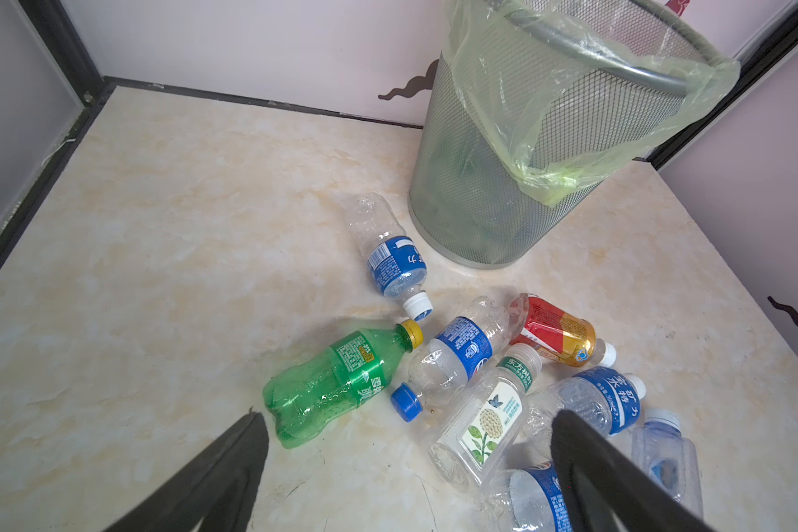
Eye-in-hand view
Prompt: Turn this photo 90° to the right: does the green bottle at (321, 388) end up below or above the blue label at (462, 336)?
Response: Above.

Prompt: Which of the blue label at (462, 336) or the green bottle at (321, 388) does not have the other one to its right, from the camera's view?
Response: The blue label.

